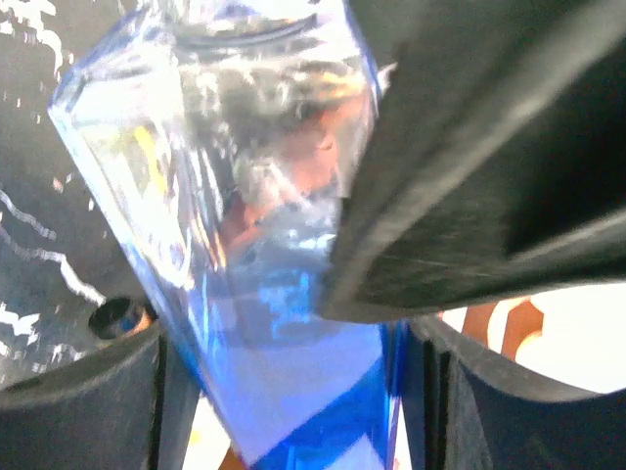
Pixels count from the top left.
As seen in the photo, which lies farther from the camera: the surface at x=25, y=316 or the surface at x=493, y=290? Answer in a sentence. The surface at x=25, y=316, it's more distant.
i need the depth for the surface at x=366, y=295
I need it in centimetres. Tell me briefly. Roughly 7.3 centimetres from the viewpoint.
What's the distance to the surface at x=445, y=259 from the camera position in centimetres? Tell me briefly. Estimated at 6.0 centimetres.
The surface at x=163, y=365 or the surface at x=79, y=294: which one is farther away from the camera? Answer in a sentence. I'd go with the surface at x=79, y=294.
